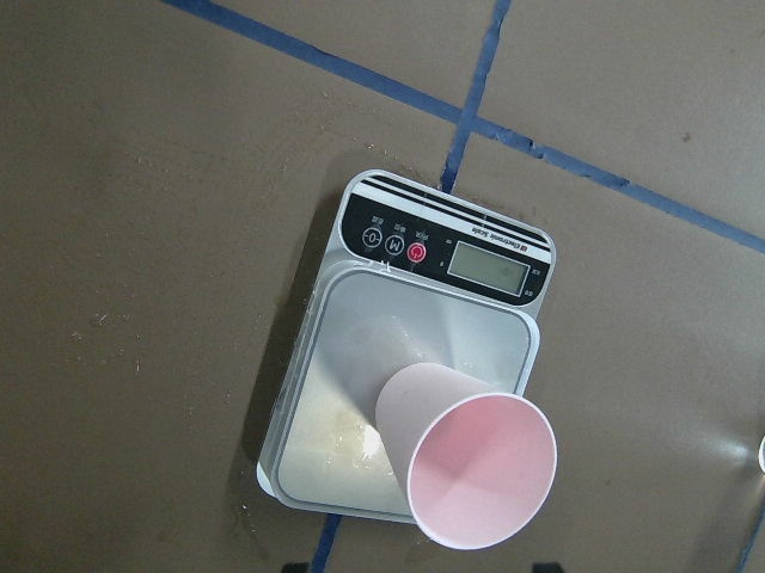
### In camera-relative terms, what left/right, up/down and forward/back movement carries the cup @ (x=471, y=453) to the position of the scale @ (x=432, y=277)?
1.9 centimetres left, then 9.9 centimetres up, then 3.2 centimetres forward

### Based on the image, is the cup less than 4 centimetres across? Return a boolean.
false

